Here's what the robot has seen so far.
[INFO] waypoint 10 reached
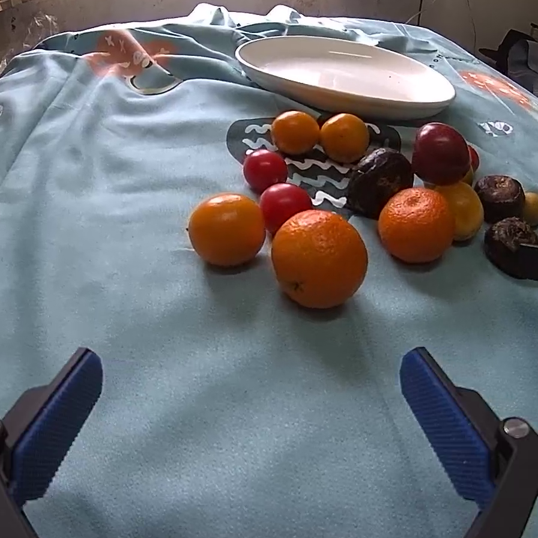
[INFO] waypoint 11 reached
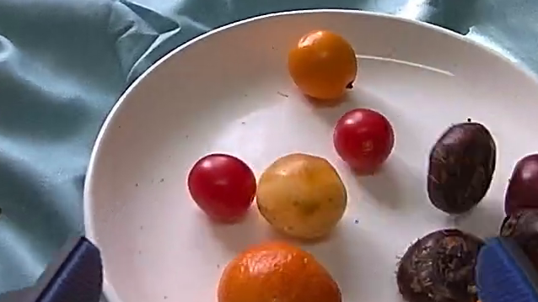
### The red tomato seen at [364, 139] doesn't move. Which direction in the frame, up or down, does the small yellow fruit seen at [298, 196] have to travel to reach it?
up

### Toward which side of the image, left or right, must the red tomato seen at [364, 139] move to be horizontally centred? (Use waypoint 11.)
left

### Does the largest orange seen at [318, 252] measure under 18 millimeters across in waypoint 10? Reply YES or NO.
NO

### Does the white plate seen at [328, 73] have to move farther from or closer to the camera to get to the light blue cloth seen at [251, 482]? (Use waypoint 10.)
closer

